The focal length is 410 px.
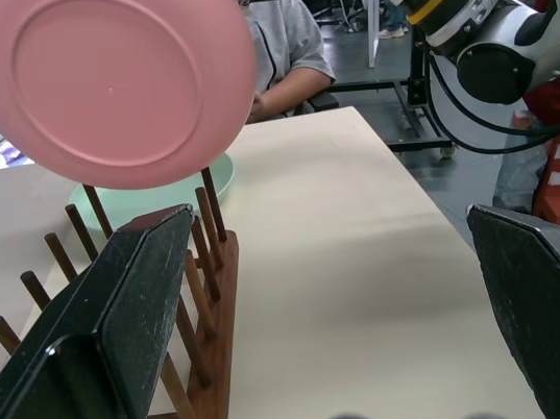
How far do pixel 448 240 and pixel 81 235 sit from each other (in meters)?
0.303

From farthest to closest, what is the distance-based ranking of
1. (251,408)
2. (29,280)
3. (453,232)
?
(453,232) > (251,408) > (29,280)

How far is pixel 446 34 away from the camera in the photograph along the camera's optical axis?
0.343 metres

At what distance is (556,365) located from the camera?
2.72 inches

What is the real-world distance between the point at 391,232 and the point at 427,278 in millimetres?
69

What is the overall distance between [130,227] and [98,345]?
2.8cm

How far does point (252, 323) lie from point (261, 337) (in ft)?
0.052

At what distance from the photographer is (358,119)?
0.653 m

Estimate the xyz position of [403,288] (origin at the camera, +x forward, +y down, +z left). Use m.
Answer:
(0.338, 0.065, -0.102)

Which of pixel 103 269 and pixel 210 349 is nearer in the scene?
pixel 103 269

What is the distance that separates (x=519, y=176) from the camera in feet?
3.581

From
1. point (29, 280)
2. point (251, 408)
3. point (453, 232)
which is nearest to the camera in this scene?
point (29, 280)

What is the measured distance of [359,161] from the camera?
1.758ft

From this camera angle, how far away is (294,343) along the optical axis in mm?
312

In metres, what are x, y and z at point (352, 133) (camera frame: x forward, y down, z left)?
(0.607, -0.113, -0.109)

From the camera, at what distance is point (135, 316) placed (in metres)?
0.070

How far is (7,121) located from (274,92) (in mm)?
797

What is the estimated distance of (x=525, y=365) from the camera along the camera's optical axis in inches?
3.07

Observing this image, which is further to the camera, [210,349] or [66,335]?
[210,349]

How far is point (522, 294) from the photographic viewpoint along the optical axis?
7.8cm

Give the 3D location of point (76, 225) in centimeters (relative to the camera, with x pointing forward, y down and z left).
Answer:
(23.7, 0.9, 11.5)
